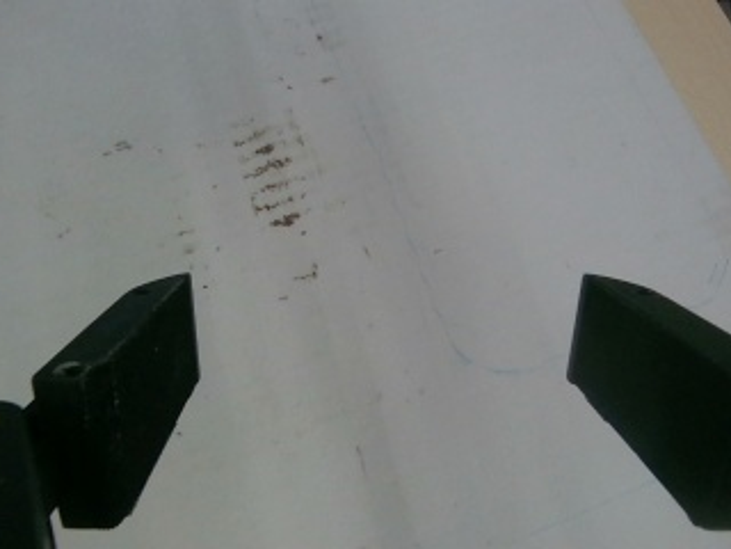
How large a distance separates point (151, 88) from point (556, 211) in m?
0.248

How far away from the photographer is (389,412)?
0.824 ft

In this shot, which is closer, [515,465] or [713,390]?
[713,390]

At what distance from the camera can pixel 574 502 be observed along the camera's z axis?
0.250m

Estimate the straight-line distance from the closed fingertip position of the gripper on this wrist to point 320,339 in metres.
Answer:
0.149

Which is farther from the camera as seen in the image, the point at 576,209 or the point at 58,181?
the point at 576,209

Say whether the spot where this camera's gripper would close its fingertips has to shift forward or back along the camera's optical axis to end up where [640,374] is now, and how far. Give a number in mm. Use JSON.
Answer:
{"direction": "back", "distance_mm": 29}

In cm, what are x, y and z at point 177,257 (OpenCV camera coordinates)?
(-10.1, -0.9, 26.0)

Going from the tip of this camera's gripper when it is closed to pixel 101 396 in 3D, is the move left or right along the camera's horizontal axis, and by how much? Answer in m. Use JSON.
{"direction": "left", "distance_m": 0.038}

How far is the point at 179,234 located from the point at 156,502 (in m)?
0.134

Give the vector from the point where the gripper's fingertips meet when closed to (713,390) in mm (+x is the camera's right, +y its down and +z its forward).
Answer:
(45, 9, -43)

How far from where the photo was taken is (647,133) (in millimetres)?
317

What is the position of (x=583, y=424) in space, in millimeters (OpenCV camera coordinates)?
(112, 77, 261)

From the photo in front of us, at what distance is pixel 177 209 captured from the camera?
0.267 m

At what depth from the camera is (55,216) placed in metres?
0.258

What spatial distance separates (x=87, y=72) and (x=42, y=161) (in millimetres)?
62

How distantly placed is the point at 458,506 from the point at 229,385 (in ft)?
0.414

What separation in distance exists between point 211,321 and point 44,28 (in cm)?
21.2

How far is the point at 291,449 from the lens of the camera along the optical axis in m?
0.240

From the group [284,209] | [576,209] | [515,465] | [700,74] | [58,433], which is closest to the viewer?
[58,433]

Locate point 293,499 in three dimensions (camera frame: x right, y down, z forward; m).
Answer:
(-0.034, 0.107, 0.234)

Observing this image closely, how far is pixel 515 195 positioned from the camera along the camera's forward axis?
294 millimetres

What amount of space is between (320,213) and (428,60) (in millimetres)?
125

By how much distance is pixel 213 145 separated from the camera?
11.05 inches

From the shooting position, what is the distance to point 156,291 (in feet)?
0.288

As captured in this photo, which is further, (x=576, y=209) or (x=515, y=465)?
(x=576, y=209)

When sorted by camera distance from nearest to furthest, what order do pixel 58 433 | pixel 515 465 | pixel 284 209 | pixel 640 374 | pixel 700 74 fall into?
1. pixel 58 433
2. pixel 640 374
3. pixel 515 465
4. pixel 284 209
5. pixel 700 74
